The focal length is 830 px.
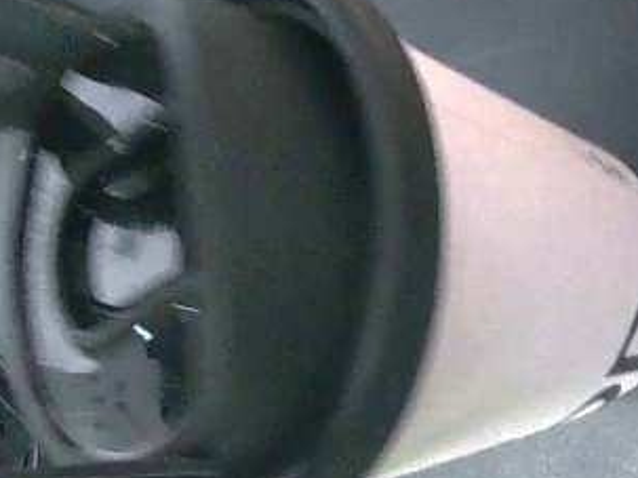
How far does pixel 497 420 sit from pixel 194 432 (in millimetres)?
53

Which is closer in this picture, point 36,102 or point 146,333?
point 146,333

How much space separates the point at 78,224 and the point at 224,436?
0.165ft

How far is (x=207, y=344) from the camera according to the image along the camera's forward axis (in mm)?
95

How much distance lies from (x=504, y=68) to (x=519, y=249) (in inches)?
4.45

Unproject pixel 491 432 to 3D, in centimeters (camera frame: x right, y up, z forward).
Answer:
(2.8, -3.2, 13.2)

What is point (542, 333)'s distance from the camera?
126 millimetres

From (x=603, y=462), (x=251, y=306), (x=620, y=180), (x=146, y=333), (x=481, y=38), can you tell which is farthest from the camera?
(x=481, y=38)

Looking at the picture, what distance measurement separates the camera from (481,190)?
0.11m

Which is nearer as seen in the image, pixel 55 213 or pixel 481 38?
pixel 55 213

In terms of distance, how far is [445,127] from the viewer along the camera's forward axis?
0.11 metres

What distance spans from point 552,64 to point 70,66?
0.12m

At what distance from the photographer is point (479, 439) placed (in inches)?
5.17

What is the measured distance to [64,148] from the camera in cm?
13.8

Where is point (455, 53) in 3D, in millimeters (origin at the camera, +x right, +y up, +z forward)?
(39, 52, 233)

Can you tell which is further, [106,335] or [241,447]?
[106,335]

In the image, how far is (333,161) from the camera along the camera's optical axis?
0.329 ft

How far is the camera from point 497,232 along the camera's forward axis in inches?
4.55

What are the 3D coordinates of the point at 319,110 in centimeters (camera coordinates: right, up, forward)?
(0.0, 1.5, 10.2)

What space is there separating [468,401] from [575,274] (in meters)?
0.03

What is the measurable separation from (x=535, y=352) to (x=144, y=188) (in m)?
0.07

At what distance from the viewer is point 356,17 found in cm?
10.4

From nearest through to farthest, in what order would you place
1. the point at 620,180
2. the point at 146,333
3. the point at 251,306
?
1. the point at 251,306
2. the point at 146,333
3. the point at 620,180
